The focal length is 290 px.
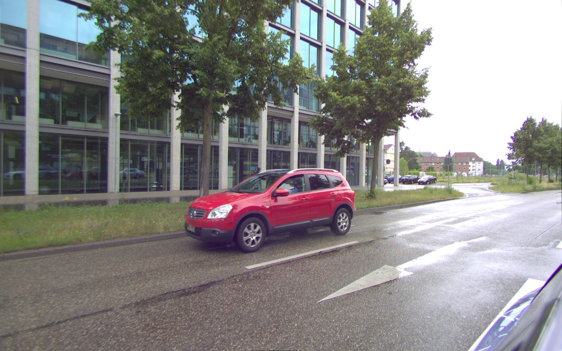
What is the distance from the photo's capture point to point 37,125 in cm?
1647

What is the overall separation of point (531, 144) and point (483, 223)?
147 feet

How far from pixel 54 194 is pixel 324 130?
16418mm

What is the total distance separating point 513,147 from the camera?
43.0 metres

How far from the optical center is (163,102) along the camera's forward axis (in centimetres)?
912

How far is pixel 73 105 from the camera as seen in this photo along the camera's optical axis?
26328 millimetres

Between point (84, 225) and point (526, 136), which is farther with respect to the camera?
point (526, 136)

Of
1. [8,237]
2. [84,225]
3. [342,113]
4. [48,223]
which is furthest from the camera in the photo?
[342,113]

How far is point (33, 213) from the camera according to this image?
9.45 m

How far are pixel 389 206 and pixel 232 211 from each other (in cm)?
970

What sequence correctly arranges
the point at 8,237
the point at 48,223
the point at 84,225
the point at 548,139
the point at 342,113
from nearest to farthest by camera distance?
the point at 8,237
the point at 84,225
the point at 48,223
the point at 342,113
the point at 548,139

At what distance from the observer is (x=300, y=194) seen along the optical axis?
21.0ft

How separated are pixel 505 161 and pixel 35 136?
152ft

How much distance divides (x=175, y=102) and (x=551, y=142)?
50.1 metres

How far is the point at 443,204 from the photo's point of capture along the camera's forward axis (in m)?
15.1

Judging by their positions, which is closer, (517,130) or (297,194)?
(297,194)

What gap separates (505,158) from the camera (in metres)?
36.5

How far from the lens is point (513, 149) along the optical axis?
43.0m

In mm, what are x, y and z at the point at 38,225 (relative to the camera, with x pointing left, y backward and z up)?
(6046, -7346, -1306)

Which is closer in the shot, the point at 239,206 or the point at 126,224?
the point at 239,206

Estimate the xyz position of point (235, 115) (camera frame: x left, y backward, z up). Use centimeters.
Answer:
(168, -1165, 219)

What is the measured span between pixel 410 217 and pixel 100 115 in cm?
2004

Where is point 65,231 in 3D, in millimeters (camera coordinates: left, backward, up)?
(4670, -6394, -1261)
